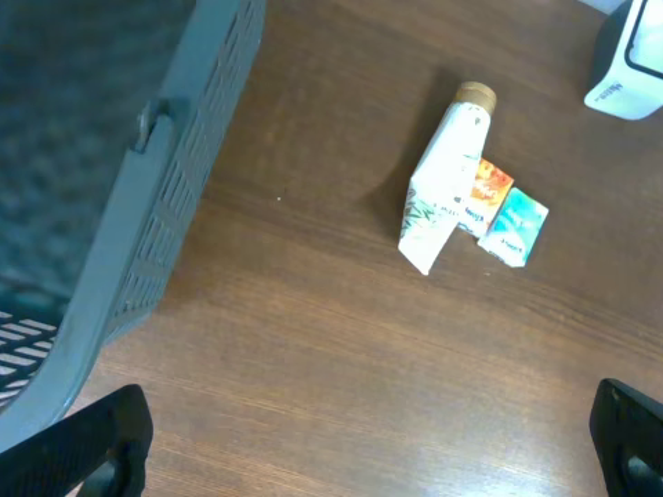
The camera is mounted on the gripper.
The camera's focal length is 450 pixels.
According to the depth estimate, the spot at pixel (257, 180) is 47.9 cm from the camera.
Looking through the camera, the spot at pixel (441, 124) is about 48.5 cm away.
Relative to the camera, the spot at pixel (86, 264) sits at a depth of 21.4 cm.
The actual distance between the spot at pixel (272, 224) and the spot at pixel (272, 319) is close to 9.8 cm.
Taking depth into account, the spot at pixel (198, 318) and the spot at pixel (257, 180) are 15.2 cm apart.
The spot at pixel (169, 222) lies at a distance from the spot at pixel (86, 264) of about 12.5 cm.
